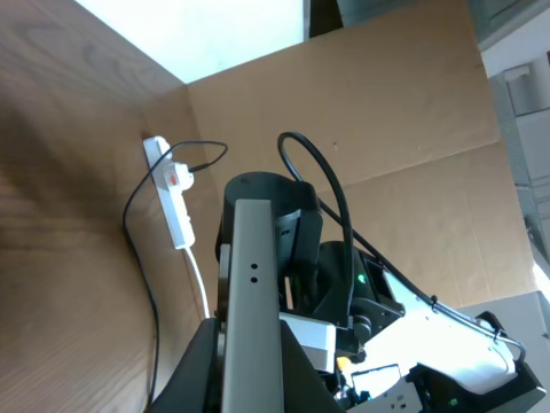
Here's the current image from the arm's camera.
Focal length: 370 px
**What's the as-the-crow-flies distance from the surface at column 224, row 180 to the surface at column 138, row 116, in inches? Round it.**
approximately 16 in

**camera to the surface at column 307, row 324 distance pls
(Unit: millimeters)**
approximately 180 mm

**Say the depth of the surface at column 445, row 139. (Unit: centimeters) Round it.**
approximately 99 cm

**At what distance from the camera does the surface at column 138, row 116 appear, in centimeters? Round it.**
approximately 68 cm

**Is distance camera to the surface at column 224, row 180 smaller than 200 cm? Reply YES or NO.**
YES

